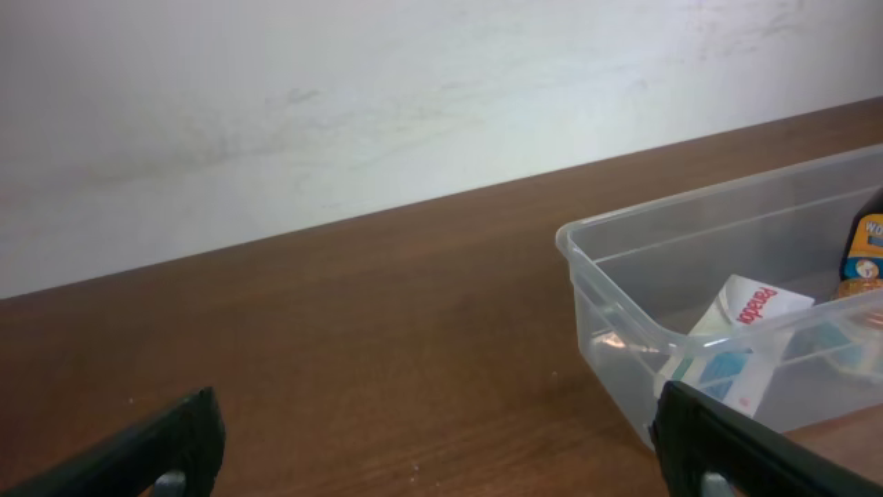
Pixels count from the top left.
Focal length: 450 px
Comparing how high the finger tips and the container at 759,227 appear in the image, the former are lower.
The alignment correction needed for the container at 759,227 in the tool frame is 23.9 centimetres right and 6.0 centimetres down.
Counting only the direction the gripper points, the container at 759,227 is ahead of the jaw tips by 23.8 centimetres.
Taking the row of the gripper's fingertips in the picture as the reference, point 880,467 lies below it.
